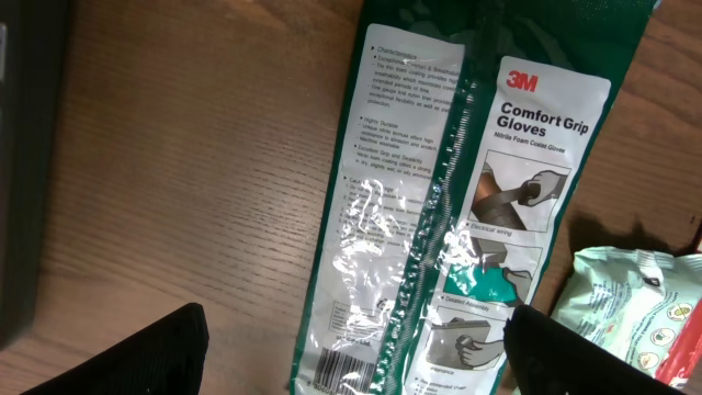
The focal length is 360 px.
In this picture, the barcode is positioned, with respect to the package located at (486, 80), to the left.
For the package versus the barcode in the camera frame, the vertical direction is up.
